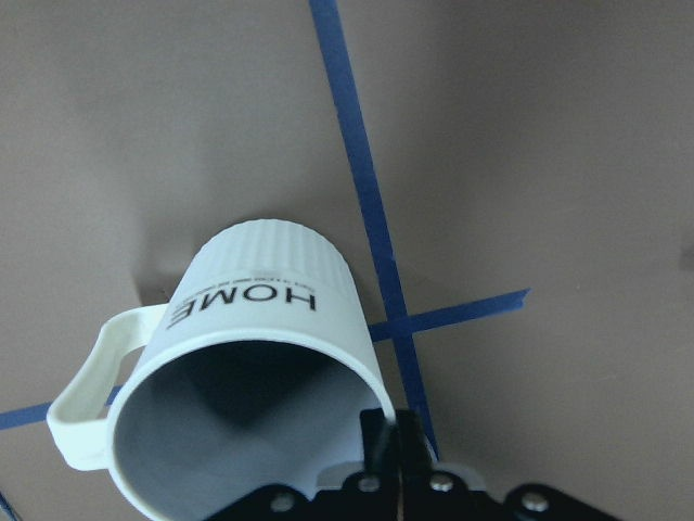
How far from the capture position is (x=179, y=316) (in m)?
0.151

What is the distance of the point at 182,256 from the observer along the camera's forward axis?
8.87 inches

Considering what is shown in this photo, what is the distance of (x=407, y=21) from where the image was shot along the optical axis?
0.628 ft

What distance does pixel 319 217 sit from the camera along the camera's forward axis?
0.221m

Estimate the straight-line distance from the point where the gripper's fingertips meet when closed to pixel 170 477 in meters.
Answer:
0.071

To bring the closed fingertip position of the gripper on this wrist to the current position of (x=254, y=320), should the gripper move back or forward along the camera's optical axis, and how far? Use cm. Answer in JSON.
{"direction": "back", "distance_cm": 2.3}

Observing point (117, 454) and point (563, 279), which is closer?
point (117, 454)

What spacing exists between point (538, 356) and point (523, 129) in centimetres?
11.5

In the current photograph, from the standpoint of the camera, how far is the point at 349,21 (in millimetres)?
191

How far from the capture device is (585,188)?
22.1 cm

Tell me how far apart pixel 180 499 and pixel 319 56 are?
16.4 centimetres

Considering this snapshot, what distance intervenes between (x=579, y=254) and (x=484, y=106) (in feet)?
0.276

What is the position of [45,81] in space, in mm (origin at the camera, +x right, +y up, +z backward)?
(-118, 70, -194)

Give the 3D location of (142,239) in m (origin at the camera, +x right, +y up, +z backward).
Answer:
(-0.091, 0.010, -0.221)

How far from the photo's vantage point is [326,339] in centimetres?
13.9

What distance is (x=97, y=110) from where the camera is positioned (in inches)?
7.85

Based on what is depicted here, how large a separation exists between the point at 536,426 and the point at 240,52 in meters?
0.236

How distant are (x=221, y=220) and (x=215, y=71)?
0.201 ft

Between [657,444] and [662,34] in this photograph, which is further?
[657,444]

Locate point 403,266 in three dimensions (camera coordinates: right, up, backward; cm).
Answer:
(2.5, -0.2, -23.2)

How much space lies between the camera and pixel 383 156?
212 millimetres

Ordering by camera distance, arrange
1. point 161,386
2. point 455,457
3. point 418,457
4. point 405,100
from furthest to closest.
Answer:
point 455,457
point 405,100
point 161,386
point 418,457

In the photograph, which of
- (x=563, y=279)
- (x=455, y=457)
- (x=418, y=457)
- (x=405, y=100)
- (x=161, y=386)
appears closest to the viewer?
(x=418, y=457)

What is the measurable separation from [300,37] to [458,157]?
8.0 cm

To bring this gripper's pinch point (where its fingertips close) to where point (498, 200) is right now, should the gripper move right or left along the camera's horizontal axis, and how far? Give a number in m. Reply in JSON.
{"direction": "right", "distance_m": 0.053}

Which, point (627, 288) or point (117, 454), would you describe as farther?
point (627, 288)

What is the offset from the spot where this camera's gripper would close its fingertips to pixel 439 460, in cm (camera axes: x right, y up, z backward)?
(3.7, -5.3, -11.9)
